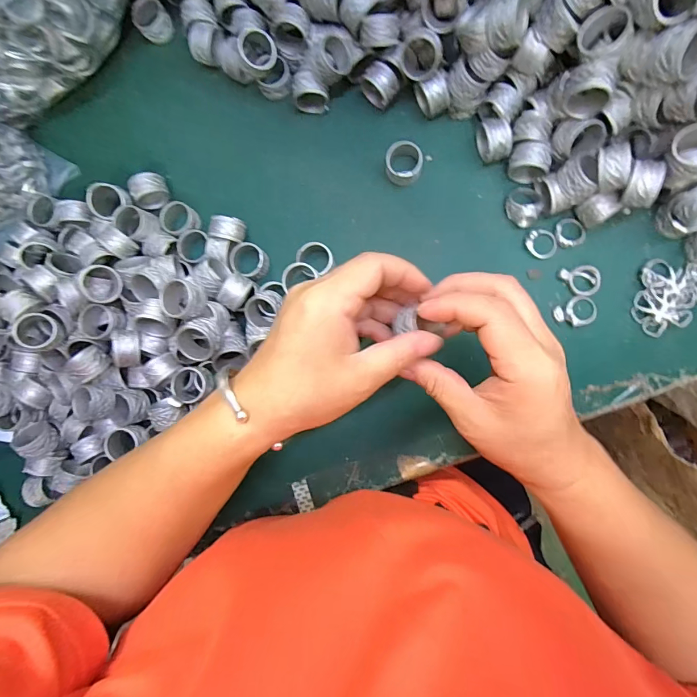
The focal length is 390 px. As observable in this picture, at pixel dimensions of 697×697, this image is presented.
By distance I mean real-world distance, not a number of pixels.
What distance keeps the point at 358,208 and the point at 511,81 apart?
14.0 centimetres

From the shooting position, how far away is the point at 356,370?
20.0cm

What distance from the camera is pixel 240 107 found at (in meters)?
0.330

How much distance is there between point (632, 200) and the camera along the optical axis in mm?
254

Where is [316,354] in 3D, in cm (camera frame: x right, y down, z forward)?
(-1.6, 0.3, 19.2)

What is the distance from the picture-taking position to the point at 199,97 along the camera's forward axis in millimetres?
333

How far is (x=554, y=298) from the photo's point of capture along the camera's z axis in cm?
29.8

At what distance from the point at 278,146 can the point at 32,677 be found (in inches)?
13.91

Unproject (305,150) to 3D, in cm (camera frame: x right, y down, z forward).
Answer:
(-3.6, -16.7, 32.6)

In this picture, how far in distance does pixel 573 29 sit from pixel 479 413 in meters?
0.245

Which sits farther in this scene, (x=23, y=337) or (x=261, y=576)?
(x=23, y=337)

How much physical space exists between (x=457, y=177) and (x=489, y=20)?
9.5 centimetres

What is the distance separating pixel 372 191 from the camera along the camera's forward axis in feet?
1.034

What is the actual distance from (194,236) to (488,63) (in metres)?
0.252

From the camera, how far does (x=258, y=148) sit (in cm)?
33.2

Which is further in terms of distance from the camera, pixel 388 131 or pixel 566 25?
pixel 388 131

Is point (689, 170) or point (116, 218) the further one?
point (116, 218)

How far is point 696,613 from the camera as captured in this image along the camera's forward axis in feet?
0.696

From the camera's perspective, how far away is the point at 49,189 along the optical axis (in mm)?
342

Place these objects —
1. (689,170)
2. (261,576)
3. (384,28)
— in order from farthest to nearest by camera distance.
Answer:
(384,28) → (689,170) → (261,576)

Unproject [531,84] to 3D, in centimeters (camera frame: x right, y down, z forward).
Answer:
(13.3, -19.1, 28.1)

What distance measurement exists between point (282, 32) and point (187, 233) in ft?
0.562

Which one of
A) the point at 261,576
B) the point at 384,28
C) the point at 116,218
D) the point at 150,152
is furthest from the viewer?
the point at 150,152
